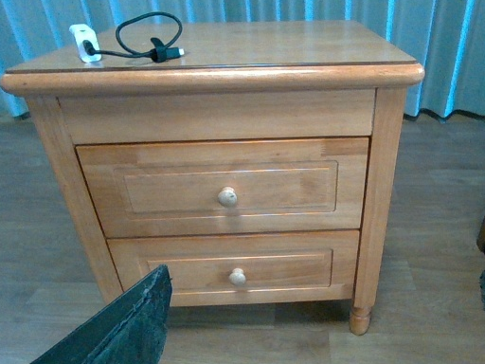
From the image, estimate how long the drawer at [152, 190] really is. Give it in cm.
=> 36.9 cm
